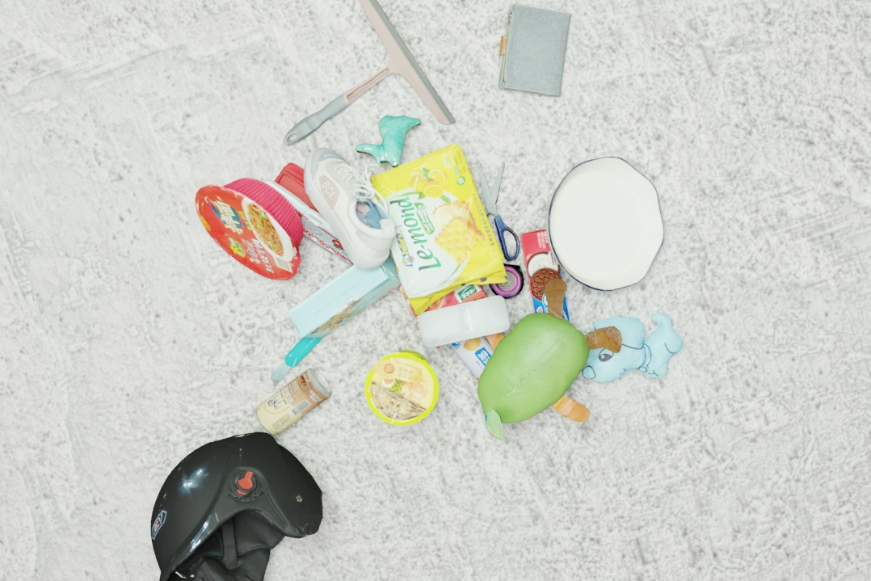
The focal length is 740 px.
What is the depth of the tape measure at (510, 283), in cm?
119.5
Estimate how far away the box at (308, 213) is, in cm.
116.7
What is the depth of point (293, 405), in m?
1.183
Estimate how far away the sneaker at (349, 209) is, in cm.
111.5
